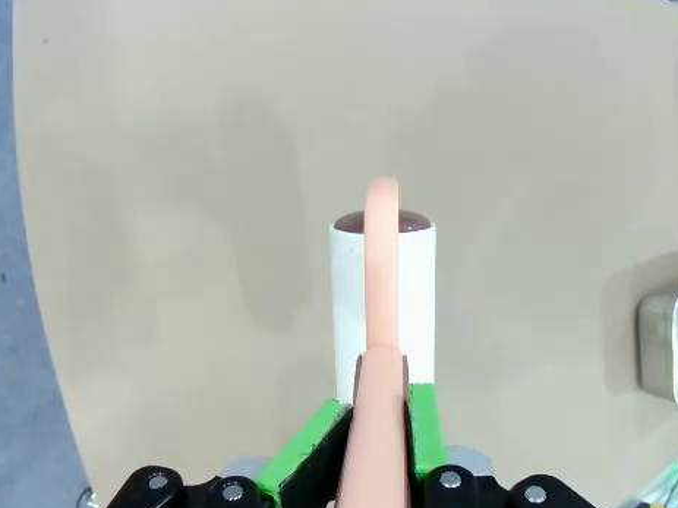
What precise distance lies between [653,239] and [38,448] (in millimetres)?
1171

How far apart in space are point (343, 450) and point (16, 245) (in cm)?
105.6

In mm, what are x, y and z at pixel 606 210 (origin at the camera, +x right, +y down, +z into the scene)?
(262, -45, 476)

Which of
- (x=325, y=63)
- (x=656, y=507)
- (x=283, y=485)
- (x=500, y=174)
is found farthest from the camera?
(x=656, y=507)

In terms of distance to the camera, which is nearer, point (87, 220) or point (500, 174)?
point (87, 220)

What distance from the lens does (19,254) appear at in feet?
3.14

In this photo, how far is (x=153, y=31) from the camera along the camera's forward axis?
31.1 centimetres

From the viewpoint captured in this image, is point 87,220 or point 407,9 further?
point 407,9

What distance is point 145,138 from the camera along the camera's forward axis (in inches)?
12.26

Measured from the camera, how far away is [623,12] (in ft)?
1.65

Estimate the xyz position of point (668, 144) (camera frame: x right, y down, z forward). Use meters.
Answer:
(0.380, -0.132, 0.527)

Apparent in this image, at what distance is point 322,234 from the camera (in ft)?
1.17

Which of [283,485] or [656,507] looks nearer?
[283,485]

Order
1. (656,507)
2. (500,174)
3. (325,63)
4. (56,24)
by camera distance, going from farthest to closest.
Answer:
(656,507)
(500,174)
(325,63)
(56,24)

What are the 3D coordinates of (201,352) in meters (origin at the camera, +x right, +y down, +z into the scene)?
(-0.087, 0.061, 0.325)

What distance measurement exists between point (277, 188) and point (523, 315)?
0.765 ft

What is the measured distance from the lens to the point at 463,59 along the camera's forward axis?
1.335 ft

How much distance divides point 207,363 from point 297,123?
0.552 feet

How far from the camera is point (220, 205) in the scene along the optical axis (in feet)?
1.08

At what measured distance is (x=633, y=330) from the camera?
495 millimetres

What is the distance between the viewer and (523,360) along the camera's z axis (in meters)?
0.43

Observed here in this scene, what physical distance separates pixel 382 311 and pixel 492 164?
285mm

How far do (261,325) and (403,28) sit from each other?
0.24 metres
